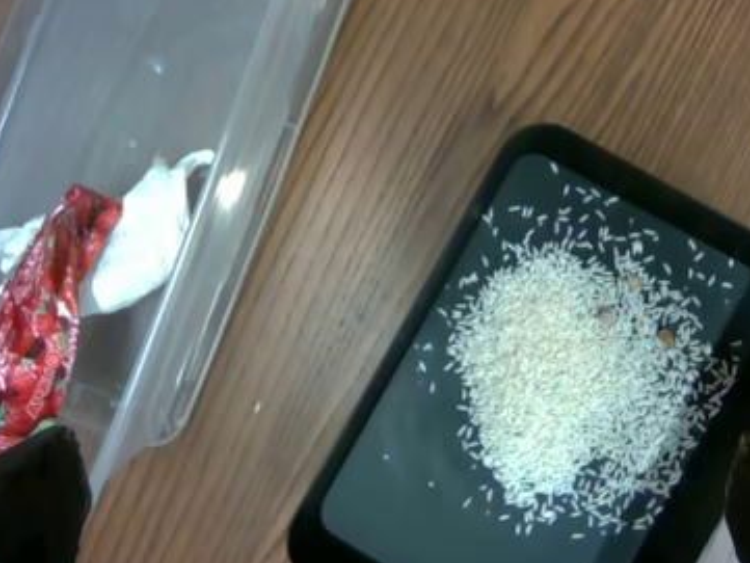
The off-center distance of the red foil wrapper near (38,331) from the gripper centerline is 18.4 centimetres to the left.
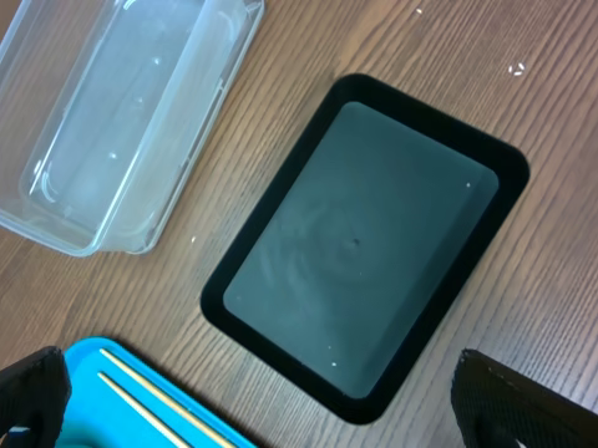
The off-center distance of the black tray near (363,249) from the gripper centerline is 9.8 centimetres to the right.
